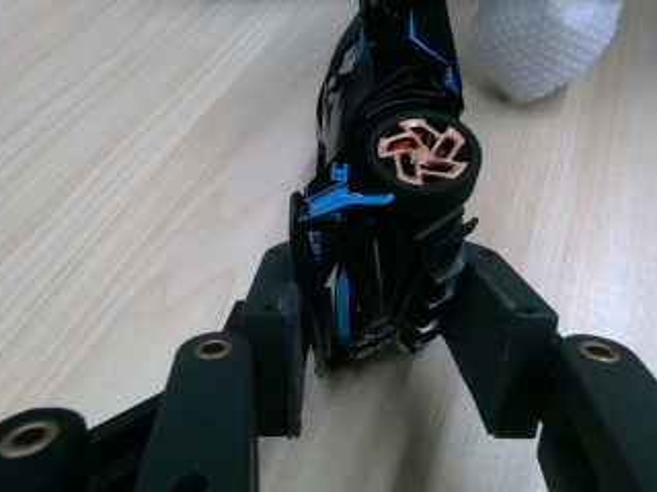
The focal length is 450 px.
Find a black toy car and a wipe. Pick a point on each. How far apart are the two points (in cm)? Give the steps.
Black toy car: at (378, 230), depth ≈ 7.6 cm
Wipe: at (538, 37), depth ≈ 15.9 cm
Difference in the image plane ≈ 9.7 cm
Depth difference = 15.9 - 7.6 = 8.3 cm
Straight-line distance = √(difference in the image plane² + depth difference²) = √(9.7² + 8.3²) = 12.8 cm
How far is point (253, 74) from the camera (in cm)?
21.1
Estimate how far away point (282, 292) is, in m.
0.077
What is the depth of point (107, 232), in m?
0.163
